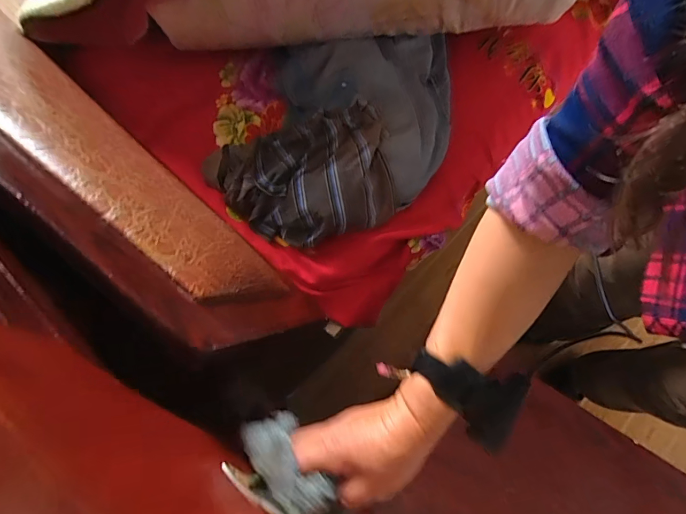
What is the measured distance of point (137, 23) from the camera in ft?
2.382

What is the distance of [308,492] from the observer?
1.051 ft

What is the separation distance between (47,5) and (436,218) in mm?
768

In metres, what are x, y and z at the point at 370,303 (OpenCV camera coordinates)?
(0.048, 0.081, 0.686)

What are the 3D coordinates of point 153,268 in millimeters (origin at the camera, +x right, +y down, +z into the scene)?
(-173, 11, 371)

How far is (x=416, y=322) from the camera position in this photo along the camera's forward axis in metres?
1.049

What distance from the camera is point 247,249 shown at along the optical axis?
526mm

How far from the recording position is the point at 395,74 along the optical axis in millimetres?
709

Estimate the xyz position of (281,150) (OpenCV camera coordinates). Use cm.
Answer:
(-10.1, -17.7, 66.8)

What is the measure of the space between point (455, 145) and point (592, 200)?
19.45 inches

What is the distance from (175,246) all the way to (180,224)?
0.139ft

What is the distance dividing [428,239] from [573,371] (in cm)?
50.0

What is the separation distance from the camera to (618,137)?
230 mm

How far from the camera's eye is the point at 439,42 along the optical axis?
0.752 metres

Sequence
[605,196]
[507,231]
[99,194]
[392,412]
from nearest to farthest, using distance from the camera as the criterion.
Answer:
1. [605,196]
2. [507,231]
3. [392,412]
4. [99,194]

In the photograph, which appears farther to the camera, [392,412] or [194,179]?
[194,179]

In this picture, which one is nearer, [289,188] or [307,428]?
[307,428]

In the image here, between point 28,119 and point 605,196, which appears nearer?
point 605,196

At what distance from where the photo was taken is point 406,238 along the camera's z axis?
654 millimetres

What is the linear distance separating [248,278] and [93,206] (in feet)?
0.543

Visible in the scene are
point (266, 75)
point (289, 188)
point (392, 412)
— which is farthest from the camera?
point (266, 75)

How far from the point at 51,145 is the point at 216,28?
0.408 meters

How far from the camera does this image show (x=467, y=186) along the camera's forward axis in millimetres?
717
